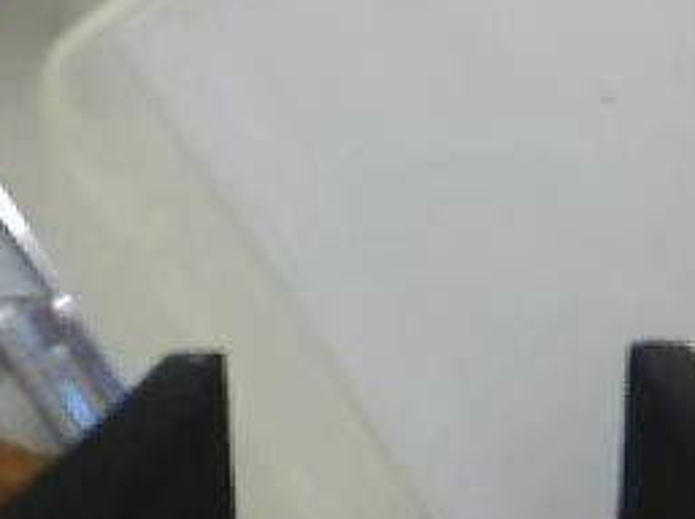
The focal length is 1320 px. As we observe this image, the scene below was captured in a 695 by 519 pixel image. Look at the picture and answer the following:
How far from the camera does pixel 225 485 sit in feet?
0.399

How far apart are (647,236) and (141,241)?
0.349 feet

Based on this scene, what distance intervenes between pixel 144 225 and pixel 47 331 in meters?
0.040

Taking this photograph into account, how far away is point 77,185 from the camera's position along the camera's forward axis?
0.936 ft

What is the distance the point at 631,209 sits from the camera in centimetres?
26.7

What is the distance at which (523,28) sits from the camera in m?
0.268

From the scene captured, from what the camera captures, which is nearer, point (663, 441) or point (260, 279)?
point (663, 441)

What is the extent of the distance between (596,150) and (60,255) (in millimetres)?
111

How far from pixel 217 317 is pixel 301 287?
19 mm

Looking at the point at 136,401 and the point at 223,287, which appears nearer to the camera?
the point at 136,401

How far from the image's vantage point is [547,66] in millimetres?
268

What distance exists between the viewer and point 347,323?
0.922 ft

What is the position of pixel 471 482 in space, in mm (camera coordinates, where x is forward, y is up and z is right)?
(279, -47, 26)

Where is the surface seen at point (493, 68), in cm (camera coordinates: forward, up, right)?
(27.0, 3.9, 3.0)

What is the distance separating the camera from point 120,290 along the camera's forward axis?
27.8 centimetres

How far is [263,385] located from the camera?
0.932 feet

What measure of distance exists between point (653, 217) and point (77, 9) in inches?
5.00

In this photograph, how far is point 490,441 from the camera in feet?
0.911

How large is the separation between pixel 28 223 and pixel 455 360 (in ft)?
0.300

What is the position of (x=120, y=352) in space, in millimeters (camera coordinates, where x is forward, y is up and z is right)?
(265, -18, -45)
